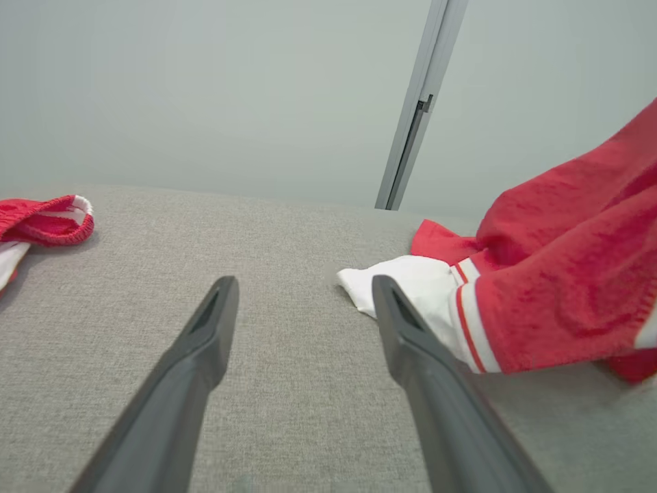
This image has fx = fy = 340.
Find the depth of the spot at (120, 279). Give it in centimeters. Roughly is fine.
25 centimeters
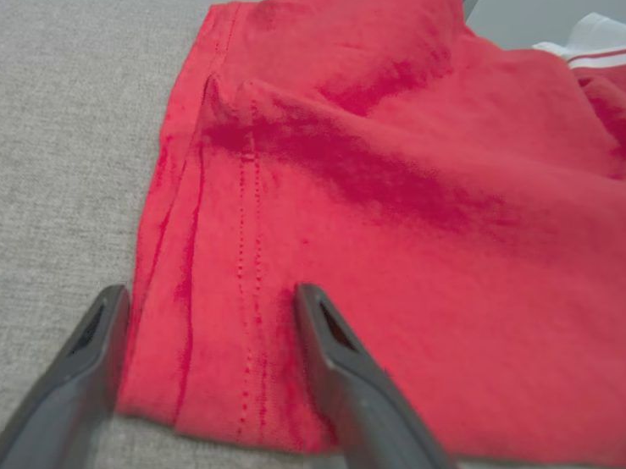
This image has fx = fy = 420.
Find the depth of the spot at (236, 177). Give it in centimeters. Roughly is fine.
12 centimeters
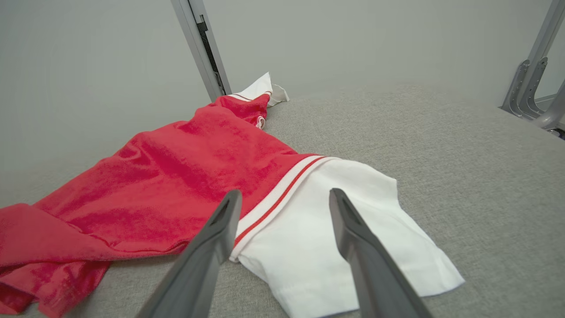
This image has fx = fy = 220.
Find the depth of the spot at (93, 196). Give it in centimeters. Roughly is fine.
19 centimeters
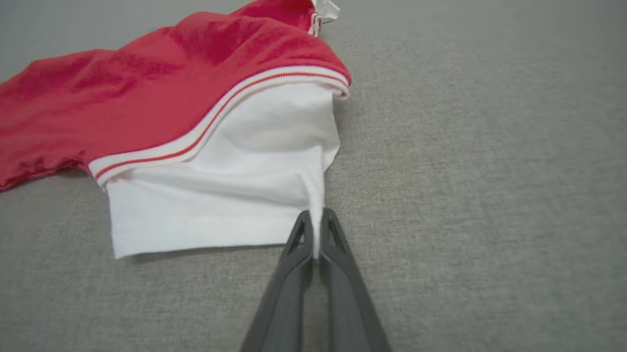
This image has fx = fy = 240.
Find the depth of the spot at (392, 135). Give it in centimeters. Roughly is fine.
13 centimeters
